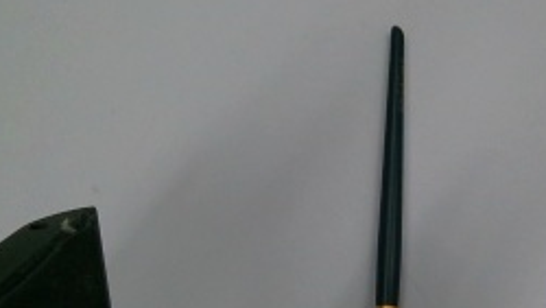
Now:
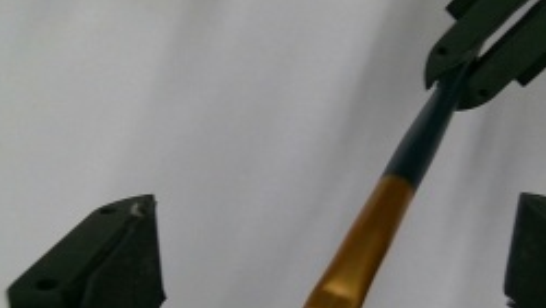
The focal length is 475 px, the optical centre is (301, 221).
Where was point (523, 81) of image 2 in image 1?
moved
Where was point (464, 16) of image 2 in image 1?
moved
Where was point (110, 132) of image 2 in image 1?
out of view
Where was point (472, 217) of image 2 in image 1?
out of view
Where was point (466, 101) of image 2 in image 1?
moved
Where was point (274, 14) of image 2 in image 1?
out of view
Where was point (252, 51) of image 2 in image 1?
out of view
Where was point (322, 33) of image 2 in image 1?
out of view
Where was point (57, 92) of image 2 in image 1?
out of view
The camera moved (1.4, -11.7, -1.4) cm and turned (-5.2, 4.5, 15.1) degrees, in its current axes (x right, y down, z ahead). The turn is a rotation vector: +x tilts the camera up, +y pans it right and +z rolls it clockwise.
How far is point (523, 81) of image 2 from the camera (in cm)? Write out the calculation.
In image 1: it moved, so can't triangulate
Depth by eye ≈ 14.0 cm
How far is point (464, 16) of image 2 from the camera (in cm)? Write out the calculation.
In image 1: it moved, so can't triangulate
Depth by eye ≈ 12.9 cm
